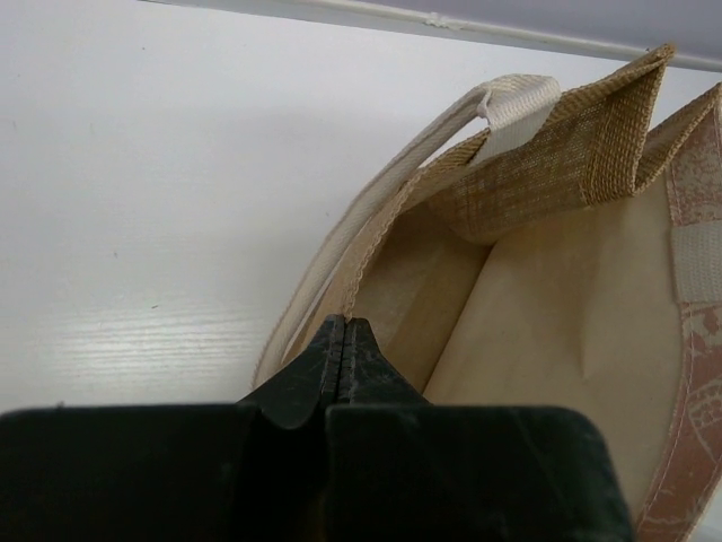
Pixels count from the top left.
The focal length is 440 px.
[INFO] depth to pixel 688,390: 20.6 cm
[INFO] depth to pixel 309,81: 43.2 cm
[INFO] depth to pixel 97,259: 35.6 cm
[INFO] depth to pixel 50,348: 33.7 cm
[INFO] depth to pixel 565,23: 51.2 cm
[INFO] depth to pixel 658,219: 22.9 cm
